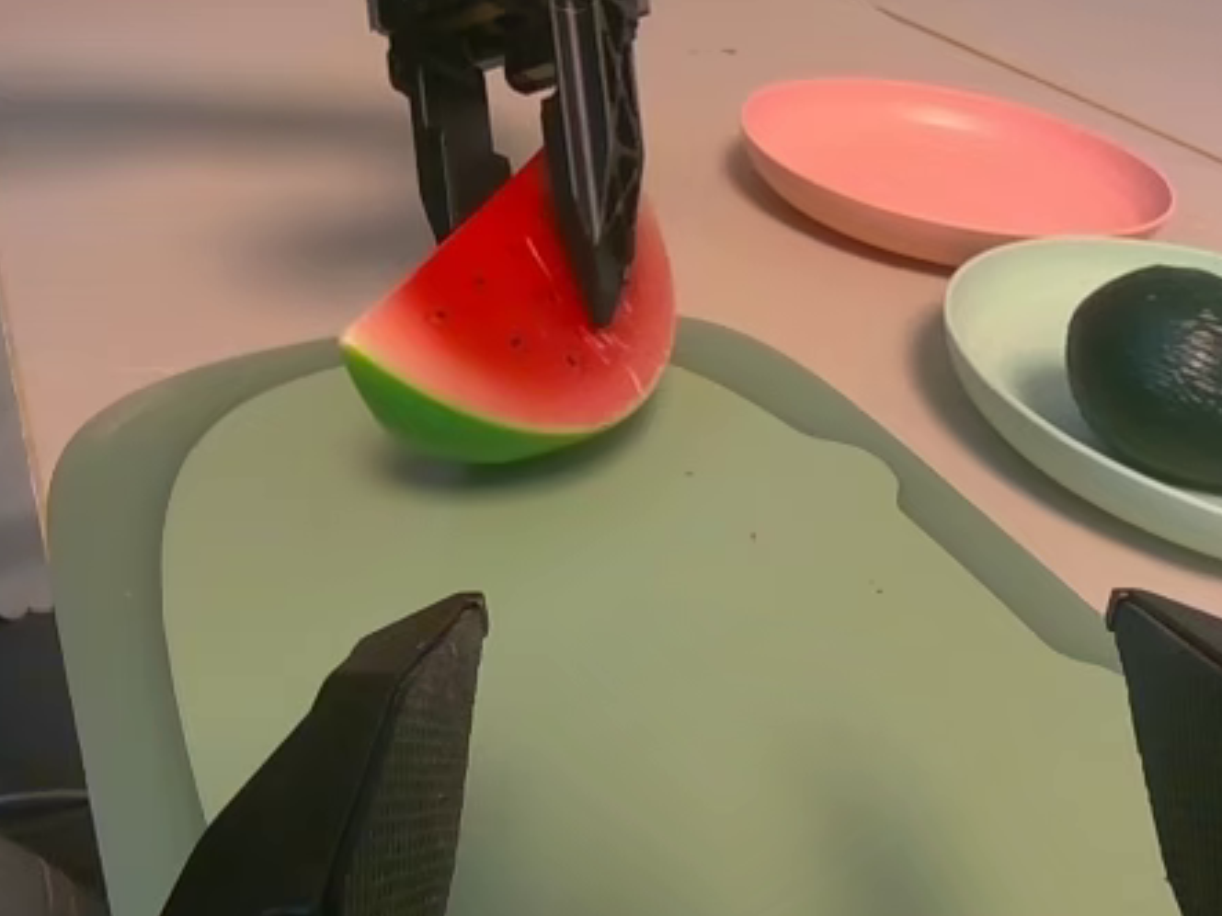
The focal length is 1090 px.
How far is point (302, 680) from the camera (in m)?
0.222
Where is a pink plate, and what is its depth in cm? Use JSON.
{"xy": [925, 172], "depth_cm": 50.4}
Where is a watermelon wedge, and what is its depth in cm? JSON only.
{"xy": [484, 365], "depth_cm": 25.7}
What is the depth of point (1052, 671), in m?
0.259
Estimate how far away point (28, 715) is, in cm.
104.7
